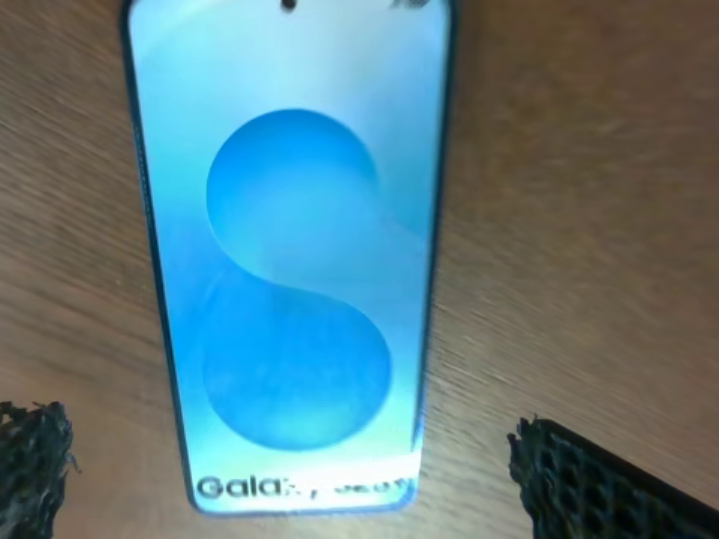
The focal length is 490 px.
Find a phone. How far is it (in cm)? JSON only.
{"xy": [289, 89], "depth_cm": 11.4}
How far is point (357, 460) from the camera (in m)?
0.16
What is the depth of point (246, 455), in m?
0.15
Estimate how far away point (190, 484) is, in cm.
15.8
